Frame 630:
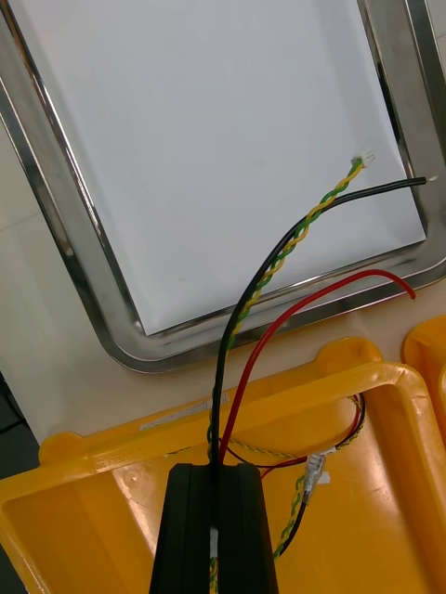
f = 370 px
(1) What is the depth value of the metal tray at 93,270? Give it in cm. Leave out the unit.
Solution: 25.4
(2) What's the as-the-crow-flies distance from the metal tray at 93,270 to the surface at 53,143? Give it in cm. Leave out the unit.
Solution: 9.1
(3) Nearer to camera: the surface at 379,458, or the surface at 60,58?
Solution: surface at 60,58
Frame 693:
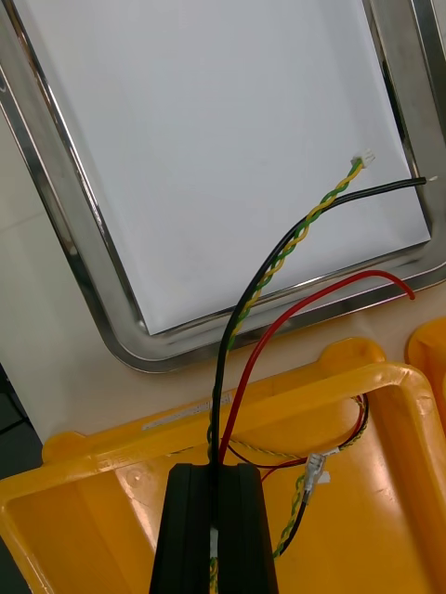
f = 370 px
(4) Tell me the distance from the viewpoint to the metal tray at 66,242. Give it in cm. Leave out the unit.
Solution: 24.6
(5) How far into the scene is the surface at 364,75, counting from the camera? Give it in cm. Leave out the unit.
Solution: 23.4
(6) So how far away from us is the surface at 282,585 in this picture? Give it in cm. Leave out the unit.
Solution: 32.4
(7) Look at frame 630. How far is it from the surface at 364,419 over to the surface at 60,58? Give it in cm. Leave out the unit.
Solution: 34.3
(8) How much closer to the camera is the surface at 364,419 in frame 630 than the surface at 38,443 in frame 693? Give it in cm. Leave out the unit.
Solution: 22.6
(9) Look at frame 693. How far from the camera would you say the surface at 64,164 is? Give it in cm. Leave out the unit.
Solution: 25.0
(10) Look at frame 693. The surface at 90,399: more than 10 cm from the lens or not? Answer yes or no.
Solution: Yes.
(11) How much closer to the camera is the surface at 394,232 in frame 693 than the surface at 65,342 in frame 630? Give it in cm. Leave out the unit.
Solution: 4.4
